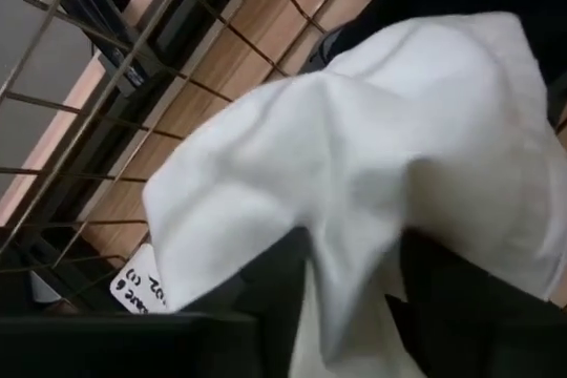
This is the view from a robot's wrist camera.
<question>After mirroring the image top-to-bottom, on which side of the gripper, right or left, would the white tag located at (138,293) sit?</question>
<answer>left</answer>
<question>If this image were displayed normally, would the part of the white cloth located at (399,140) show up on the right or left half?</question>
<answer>right</answer>
